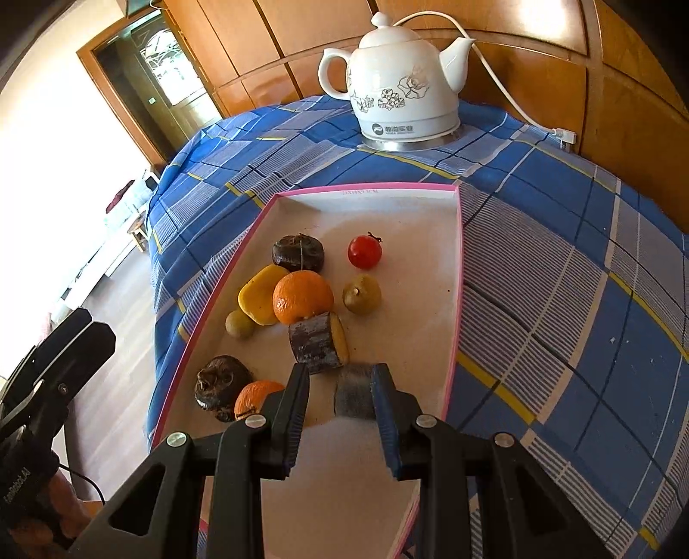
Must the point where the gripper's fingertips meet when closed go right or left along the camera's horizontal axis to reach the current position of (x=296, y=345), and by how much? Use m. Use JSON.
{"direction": "left", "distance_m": 0.026}

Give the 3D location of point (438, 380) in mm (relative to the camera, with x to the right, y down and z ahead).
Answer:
(59, 48, 145)

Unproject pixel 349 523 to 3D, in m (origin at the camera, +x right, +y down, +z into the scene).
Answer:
(0.006, 0.131, 0.113)

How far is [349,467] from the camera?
0.134 metres

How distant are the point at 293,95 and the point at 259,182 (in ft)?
1.922

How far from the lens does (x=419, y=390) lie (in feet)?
0.479

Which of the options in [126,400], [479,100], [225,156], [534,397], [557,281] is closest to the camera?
[534,397]

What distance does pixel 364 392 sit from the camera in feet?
0.415

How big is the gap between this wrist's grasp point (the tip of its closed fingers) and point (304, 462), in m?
0.069

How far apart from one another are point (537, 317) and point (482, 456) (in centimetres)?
13.3

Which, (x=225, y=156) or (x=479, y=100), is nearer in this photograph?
(x=479, y=100)

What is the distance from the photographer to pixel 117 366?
3.765 ft

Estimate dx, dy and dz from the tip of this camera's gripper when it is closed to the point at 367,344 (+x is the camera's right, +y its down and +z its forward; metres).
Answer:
(0.017, -0.008, 0.043)

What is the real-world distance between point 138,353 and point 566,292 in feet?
5.368

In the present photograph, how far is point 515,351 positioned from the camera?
0.461ft

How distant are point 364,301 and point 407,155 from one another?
222 millimetres

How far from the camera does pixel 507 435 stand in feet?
0.209

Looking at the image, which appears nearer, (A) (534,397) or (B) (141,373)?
(A) (534,397)

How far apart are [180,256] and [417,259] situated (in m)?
0.269

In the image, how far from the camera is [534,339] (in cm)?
14.1

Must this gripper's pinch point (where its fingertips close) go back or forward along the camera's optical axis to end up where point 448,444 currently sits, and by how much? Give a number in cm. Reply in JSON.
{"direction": "back", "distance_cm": 6.5}

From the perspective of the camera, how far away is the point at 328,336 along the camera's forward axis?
0.473 feet

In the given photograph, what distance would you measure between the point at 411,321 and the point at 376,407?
0.281 feet

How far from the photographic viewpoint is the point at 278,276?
0.191 m

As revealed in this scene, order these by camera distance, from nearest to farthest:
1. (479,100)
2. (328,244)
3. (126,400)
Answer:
(328,244) < (479,100) < (126,400)

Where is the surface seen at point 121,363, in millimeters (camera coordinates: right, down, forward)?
(-1301, 374, 1146)
